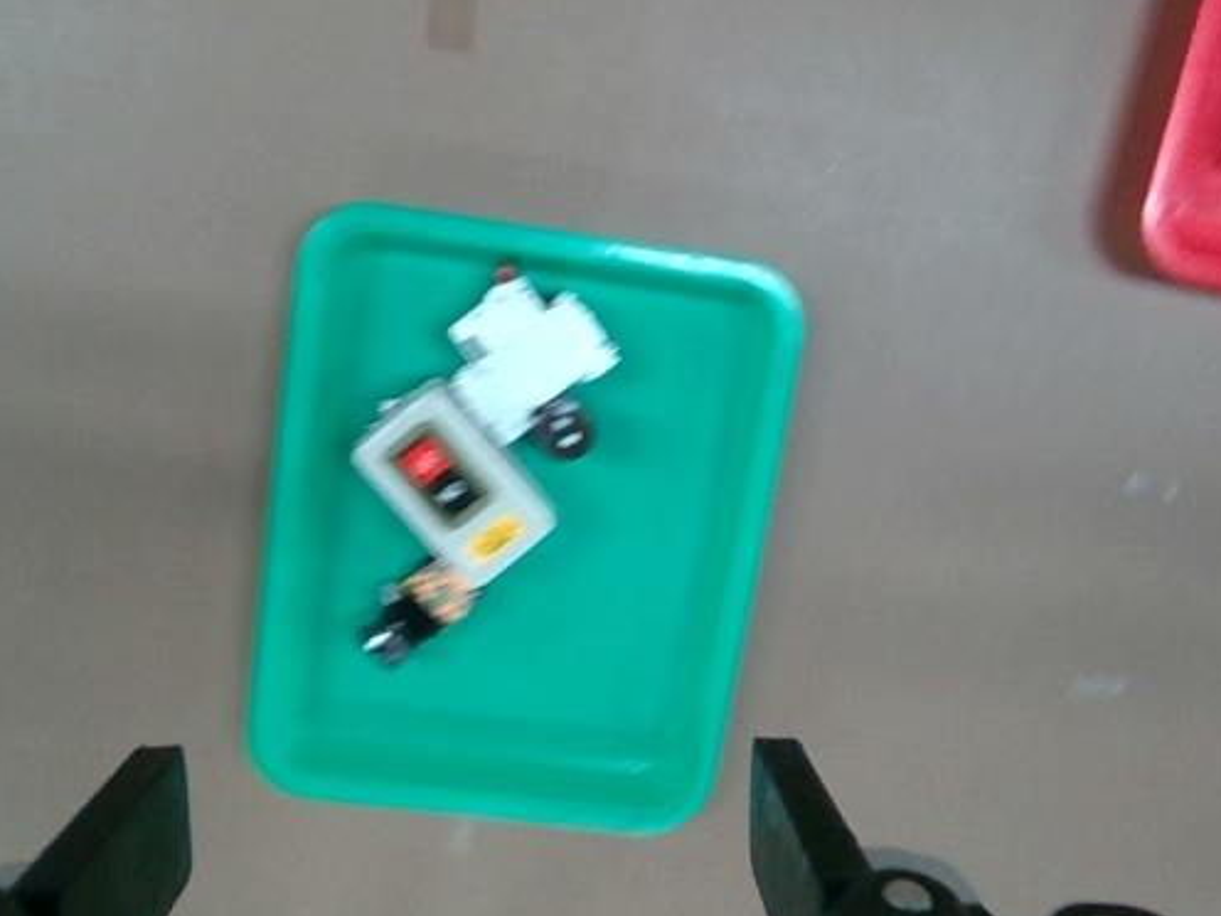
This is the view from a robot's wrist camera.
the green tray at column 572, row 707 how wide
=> 26.7 cm
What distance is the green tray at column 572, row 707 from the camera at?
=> 56.2 cm
